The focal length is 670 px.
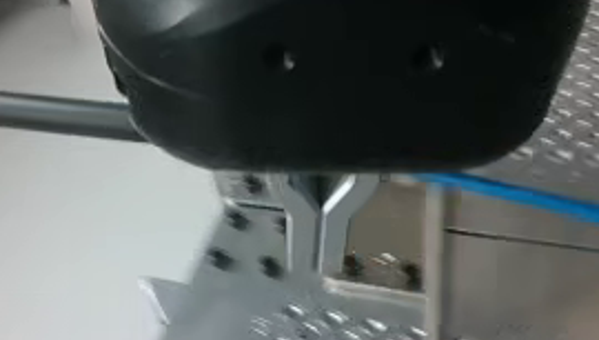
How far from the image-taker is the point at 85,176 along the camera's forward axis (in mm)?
1532

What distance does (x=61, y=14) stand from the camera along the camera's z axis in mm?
2100

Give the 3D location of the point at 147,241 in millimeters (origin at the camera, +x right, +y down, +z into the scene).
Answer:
(-314, 146, 1371)

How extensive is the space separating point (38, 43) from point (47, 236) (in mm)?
805

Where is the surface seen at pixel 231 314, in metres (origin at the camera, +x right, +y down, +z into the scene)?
(-0.034, 0.072, 0.333)

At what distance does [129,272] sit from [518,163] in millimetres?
1047

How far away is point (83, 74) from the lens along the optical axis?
1.829 metres

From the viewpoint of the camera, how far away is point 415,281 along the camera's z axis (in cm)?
33.3

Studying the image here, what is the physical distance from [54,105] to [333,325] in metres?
0.334

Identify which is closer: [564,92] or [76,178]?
[564,92]

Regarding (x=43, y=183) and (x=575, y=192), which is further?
(x=43, y=183)

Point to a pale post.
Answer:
[433,267]

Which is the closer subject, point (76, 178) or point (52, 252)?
point (52, 252)

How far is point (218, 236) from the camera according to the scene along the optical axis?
37.4 cm

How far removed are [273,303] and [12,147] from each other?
4.857 feet

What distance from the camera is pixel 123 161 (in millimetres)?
1555

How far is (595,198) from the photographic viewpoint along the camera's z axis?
36.9 cm

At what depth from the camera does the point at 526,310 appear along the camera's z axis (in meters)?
0.318
